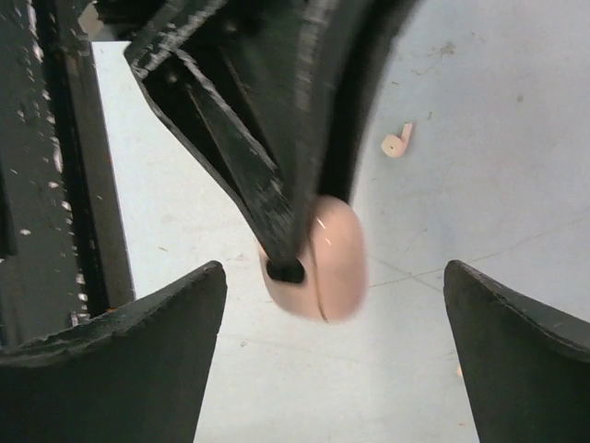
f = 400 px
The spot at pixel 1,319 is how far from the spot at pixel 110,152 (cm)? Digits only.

14.0

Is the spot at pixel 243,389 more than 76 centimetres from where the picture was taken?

no

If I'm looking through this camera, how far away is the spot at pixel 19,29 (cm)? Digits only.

30.2

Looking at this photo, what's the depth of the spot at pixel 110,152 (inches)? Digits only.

12.0

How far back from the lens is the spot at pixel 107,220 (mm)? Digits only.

306

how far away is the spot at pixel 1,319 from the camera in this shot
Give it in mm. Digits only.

301

